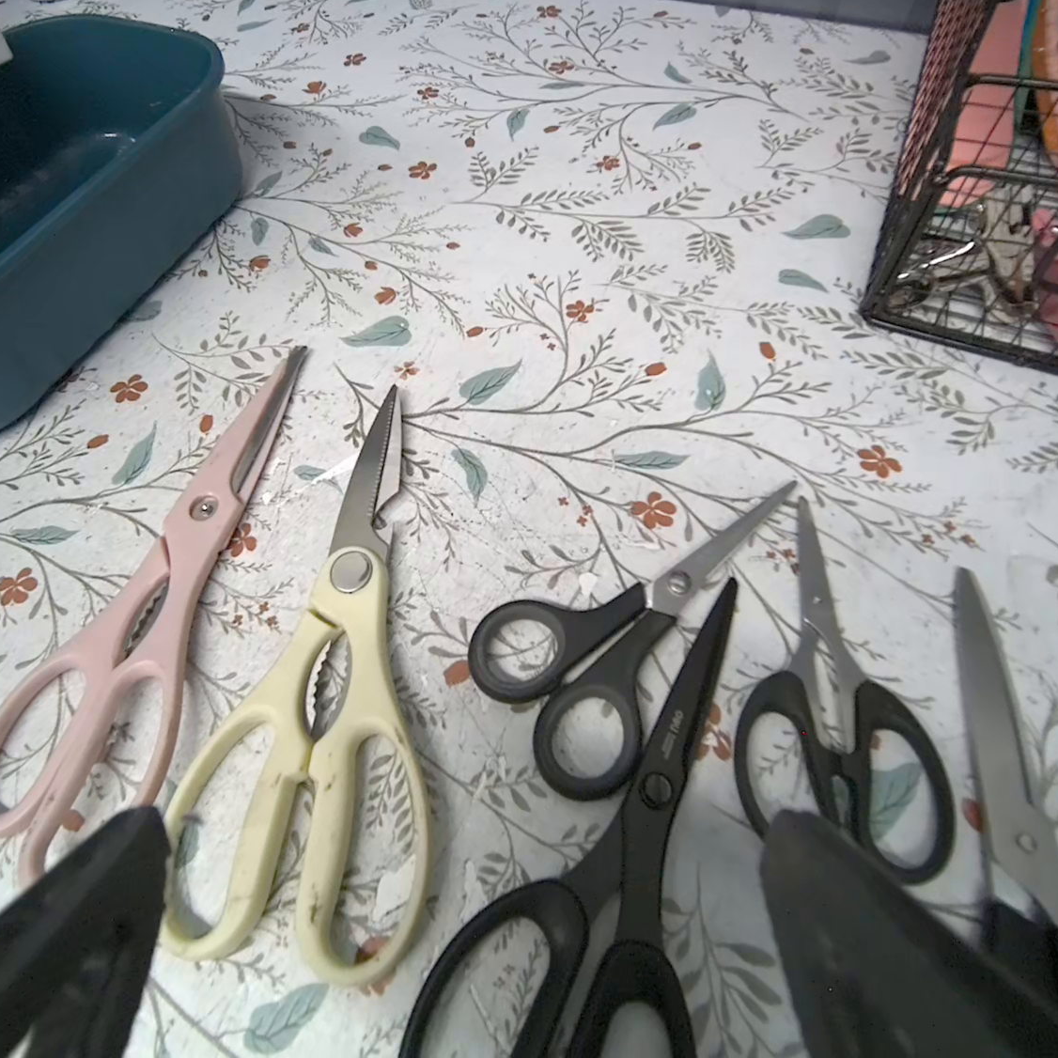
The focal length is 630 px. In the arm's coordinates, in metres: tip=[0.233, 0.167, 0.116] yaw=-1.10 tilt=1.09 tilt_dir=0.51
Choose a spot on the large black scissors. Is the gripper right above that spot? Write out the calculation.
Large black scissors: at (840, 770)
Going straight down, the gripper lands at: (503, 901)
Gap right in the picture ≈ 0.101 m
Gap up in the picture ≈ 0.031 m
Picture right, in the arm's axes = (cos(yaw), sin(yaw)) = (cos(-1.10), sin(-1.10)) = (0.454, -0.891)
Picture up, in the arm's axes = (-sin(yaw), cos(yaw)) = (0.891, 0.454)
Move = gap right × picture right + gap up × picture up = 0.101 × (0.454, -0.891) + 0.031 × (0.891, 0.454) = (0.073, -0.076) m
Target = tip + move = (0.233, 0.167) + (0.073, -0.076) = (0.306, 0.091) m
Distance to move = √(0.073² + (-0.076)²) = 0.105 m
Lined up (within 0.02 m)? 0.105 ≥ 0.02, so no
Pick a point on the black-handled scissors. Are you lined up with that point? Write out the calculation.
Black-handled scissors: at (652, 605)
Going straight down, the gripper lands at: (503, 901)
Gap right in the picture ≈ 0.053 m
Gap up in the picture ≈ 0.082 m
Picture right, in the arm's axes = (cos(yaw), sin(yaw)) = (cos(-1.10), sin(-1.10)) = (0.454, -0.891)
Picture up, in the arm's axes = (-sin(yaw), cos(yaw)) = (0.891, 0.454)
Move = gap right × picture right + gap up × picture up = 0.053 × (0.454, -0.891) + 0.082 × (0.891, 0.454) = (0.097, -0.010) m
Target = tip + move = (0.233, 0.167) + (0.097, -0.010) = (0.330, 0.157) m
Distance to move = √(0.097² + (-0.010)²) = 0.098 m
Lined up (within 0.02 m)? 0.098 ≥ 0.02, so no
